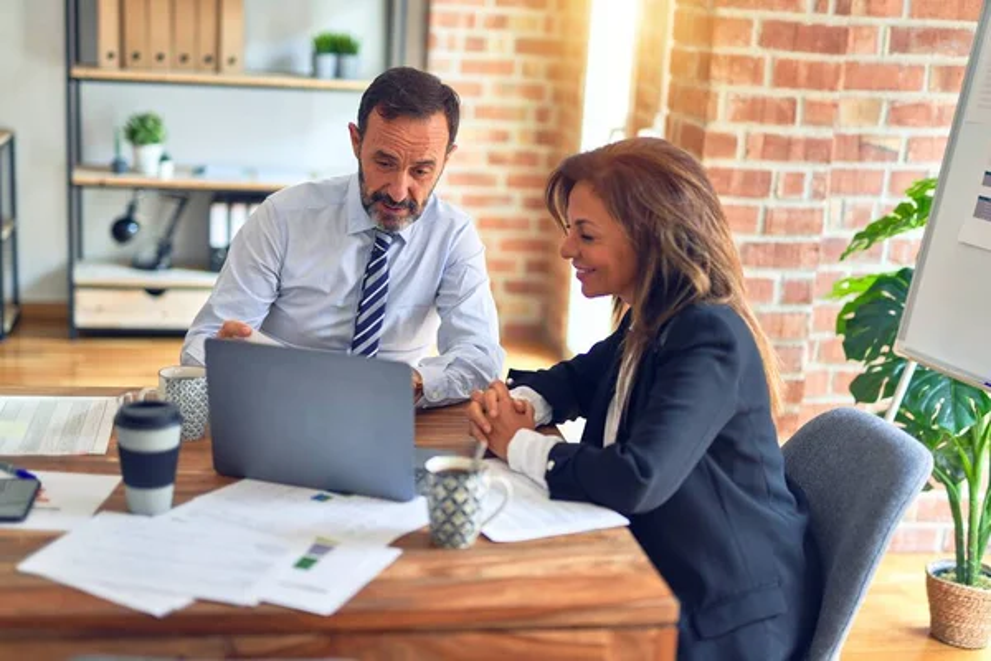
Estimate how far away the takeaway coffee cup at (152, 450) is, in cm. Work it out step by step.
Opposite edges: (148, 399), (148, 516)
True span ≈ 13.8 cm
Apparent span = 516 - 399 = 117 px
Focal length ≈ 1310 px
Distance from the camera = focal length * true span / apparent span = 1310 * 13.8 / 117 = 154.5 cm
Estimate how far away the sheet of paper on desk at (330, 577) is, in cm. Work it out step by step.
Opposite edges: (262, 601), (400, 550)
True span ≈ 15.8 cm
Apparent span = sqrt((400 - 262)^2 + (601 - 550)^2) = 147 px
Distance from the camera = focal length * true span / apparent span = 1310 * 15.8 / 147 = 140.8 cm
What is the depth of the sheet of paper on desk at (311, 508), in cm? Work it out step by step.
Opposite edges: (187, 502), (427, 525)
True span ≈ 29.1 cm
Apparent span = sqrt((427 - 187)^2 + (525 - 502)^2) = 241 px
Distance from the camera = focal length * true span / apparent span = 1310 * 29.1 / 241 = 158.2 cm
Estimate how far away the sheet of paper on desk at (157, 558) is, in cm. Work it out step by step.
Opposite edges: (18, 565), (260, 601)
True span ≈ 26.7 cm
Apparent span = sqrt((260 - 18)^2 + (601 - 565)^2) = 245 px
Distance from the camera = focal length * true span / apparent span = 1310 * 26.7 / 245 = 142.8 cm
